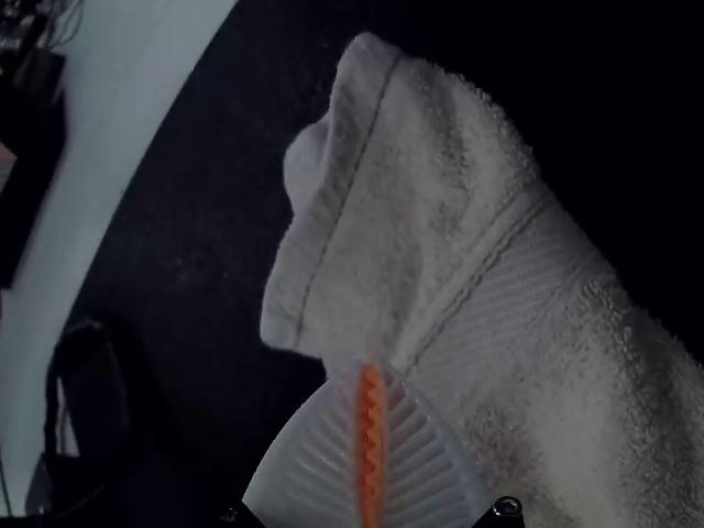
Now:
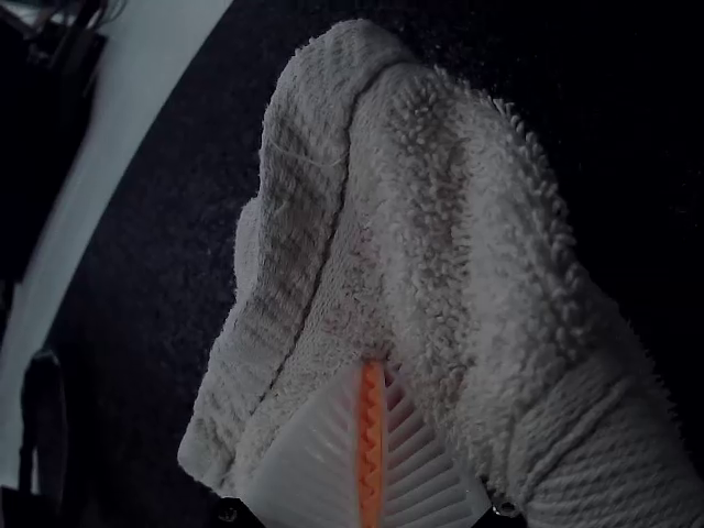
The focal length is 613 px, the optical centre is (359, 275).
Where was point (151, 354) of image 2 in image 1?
[199, 293]
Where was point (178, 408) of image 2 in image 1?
[233, 321]
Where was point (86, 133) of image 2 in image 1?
[65, 145]
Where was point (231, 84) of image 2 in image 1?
[238, 92]
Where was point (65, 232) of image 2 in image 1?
[61, 232]
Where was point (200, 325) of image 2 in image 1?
[245, 259]
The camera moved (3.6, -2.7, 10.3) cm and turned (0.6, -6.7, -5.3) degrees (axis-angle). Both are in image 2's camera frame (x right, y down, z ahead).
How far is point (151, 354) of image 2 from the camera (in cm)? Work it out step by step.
In image 1: (199, 293)
Lens distortion: too large to triangulate
Depth by eye ≈ 24.4 cm
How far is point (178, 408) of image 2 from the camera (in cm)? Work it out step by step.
In image 1: (233, 321)
Lens distortion: too large to triangulate
Depth by eye ≈ 21.2 cm
